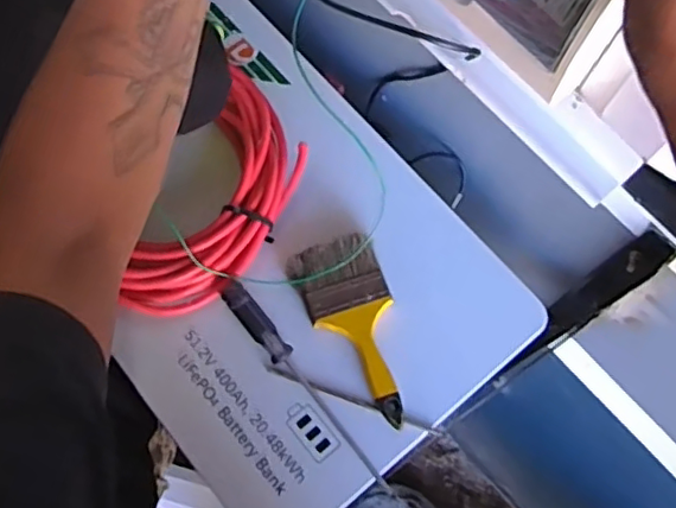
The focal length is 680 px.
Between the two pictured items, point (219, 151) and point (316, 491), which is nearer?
point (316, 491)

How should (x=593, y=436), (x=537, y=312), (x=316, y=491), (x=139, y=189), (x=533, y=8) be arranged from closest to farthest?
1. (x=139, y=189)
2. (x=533, y=8)
3. (x=316, y=491)
4. (x=537, y=312)
5. (x=593, y=436)

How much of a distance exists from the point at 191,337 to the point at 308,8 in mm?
480

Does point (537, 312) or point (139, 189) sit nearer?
point (139, 189)

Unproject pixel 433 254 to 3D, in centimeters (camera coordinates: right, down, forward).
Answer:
(11.2, 0.1, 81.0)

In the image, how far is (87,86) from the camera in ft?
1.172

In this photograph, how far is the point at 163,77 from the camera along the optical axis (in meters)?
0.383

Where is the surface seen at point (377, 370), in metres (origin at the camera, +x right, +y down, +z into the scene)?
(0.042, 0.124, 0.720)

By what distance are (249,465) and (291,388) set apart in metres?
0.090

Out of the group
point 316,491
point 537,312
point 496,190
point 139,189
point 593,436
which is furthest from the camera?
point 593,436

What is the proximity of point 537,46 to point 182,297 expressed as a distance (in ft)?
1.457

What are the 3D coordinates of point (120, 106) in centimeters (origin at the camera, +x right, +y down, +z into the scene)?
(-11.9, -8.0, 36.5)

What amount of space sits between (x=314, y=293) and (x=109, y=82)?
0.418 meters

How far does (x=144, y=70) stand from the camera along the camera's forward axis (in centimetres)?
36.8

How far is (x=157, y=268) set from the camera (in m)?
0.713

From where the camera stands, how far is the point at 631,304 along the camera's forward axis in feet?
2.537

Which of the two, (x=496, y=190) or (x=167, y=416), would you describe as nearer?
(x=167, y=416)

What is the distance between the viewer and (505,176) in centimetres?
85.1

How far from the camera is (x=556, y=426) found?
4.256 feet

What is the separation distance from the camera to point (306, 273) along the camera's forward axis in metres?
0.749

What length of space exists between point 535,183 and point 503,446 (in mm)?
782

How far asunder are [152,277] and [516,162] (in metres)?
0.453

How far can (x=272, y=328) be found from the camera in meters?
0.726
